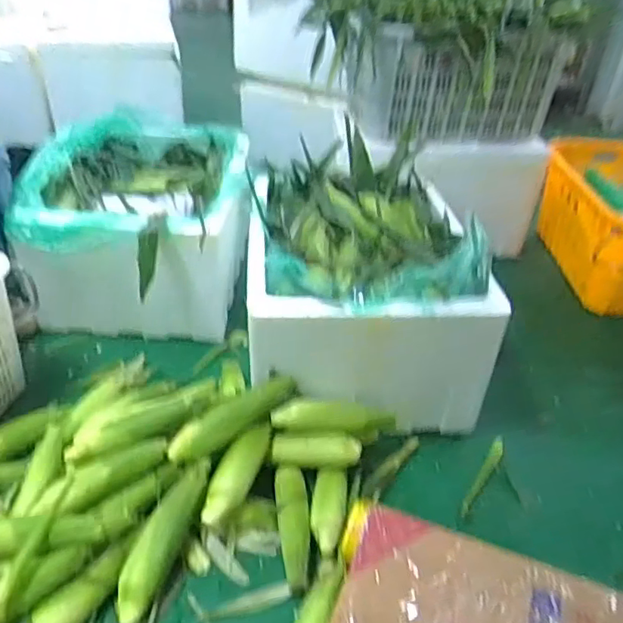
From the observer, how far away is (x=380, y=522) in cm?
73.2

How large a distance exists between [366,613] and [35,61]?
194.1 cm

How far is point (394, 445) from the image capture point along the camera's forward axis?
3.564ft

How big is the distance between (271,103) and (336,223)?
42.11 inches

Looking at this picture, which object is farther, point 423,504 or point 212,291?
point 212,291

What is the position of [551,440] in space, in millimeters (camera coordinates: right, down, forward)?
(576, 309, 1323)

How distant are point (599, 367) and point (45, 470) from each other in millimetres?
1103

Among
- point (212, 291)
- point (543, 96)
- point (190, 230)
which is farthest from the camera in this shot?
point (543, 96)

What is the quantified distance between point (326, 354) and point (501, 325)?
1.053 feet

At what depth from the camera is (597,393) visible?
3.846 ft

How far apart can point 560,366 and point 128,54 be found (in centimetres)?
163.6

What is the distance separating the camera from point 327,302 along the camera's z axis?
93.9cm

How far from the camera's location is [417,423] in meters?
1.095

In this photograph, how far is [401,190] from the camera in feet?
4.521

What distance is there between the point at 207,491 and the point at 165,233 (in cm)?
55.4

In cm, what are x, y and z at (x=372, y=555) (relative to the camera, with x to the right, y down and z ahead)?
(7.5, 30.0, 67.9)

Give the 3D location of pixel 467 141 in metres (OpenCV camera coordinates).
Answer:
(0.458, -0.497, 1.617)

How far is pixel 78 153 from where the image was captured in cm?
143.9

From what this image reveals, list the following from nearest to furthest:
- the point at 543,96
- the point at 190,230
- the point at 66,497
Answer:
the point at 66,497 → the point at 190,230 → the point at 543,96

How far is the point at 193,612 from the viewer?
0.808 meters

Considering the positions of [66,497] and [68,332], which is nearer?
[66,497]

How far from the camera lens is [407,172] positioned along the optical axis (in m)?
1.375
